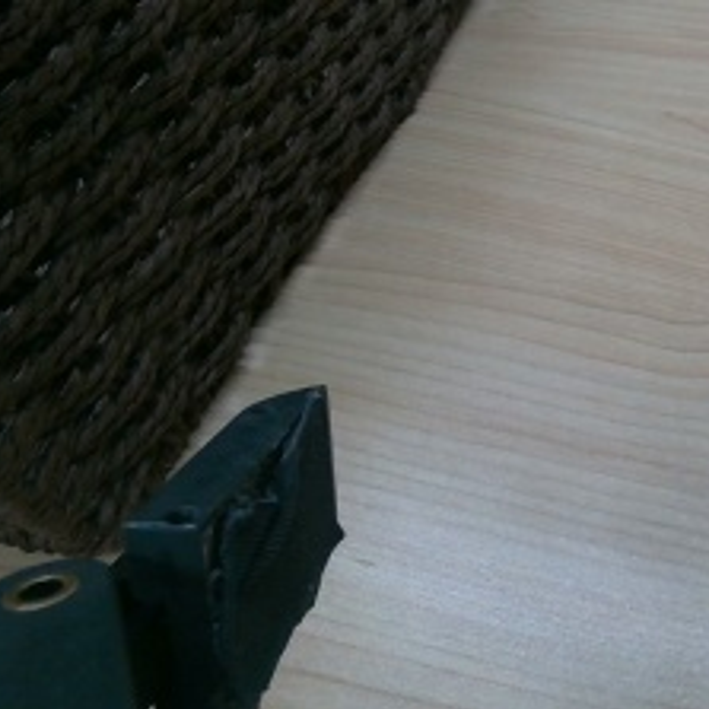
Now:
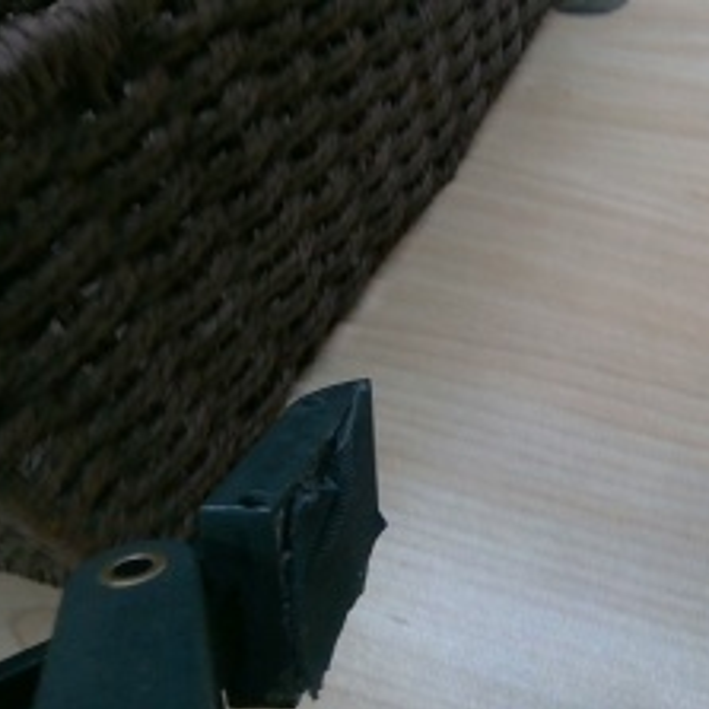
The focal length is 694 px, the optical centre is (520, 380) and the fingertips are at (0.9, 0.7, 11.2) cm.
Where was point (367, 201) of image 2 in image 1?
[316, 133]
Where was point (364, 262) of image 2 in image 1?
[318, 199]
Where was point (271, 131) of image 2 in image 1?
[198, 52]
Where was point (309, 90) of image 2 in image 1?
[239, 8]
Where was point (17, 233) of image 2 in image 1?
out of view
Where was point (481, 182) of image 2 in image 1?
[443, 114]
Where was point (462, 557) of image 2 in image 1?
[429, 496]
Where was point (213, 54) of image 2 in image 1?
out of view
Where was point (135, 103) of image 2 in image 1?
[25, 10]
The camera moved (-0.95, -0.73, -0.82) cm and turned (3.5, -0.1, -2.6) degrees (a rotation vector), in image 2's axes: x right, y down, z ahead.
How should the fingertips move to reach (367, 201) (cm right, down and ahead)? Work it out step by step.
Same point in image 1: (316, 133)
Lens distortion: small
With the camera's turn undone = (316, 133) rotated by (-3.5, 0.1, 2.6) degrees = (332, 171)
Shift in x = 332 - 367 = -35 px
Pixels from centre = 332 - 520 = -188 px
Depth = (focal length * move right - pixels from centre * move ahead) / shift = (694 * (-0.95) - (-188) * (-0.82)) / (-35) = (-659.3 - 154.16) / (-35) = -813.46 / (-35) = 23.2 cm
Right of the camera = (x - centre x) * depth / focal length = (367 - 520) * 23.2 / 694 = -5.1 cm
Down from the camera = (y - centre y) * depth / focal length = (201 - 380) * 23.2 / 694 = -6.0 cm
From the fingertips = (right, down, depth) - fingertips = (-5.1, -6.0, 23.2) - (0.9, 0.7, 11.2) = (-6.0, -6.7, 12.0) cm
Would the fingertips close on that exact spot? no
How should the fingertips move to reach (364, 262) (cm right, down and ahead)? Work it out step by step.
Same point in image 1: (318, 199)
Lens distortion: small
With the camera's turn undone = (318, 199) rotated by (-3.5, 0.1, 2.6) degrees = (330, 235)
Shift in x = 330 - 364 = -34 px
Pixels from centre = 330 - 520 = -190 px
Depth = (focal length * move right - pixels from centre * move ahead) / shift = (694 * (-0.95) - (-190) * (-0.82)) / (-34) = (-659.3 - 155.8) / (-34) = -815.1 / (-34) = 24.0 cm
Right of the camera = (x - centre x) * depth / focal length = (364 - 520) * 24.0 / 694 = -5.4 cm
Down from the camera = (y - centre y) * depth / focal length = (262 - 380) * 24.0 / 694 = -4.1 cm
From the fingertips = (right, down, depth) - fingertips = (-5.4, -4.1, 24.0) - (0.9, 0.7, 11.2) = (-6.3, -4.8, 12.8) cm
Would the fingertips close on that exact spot? no
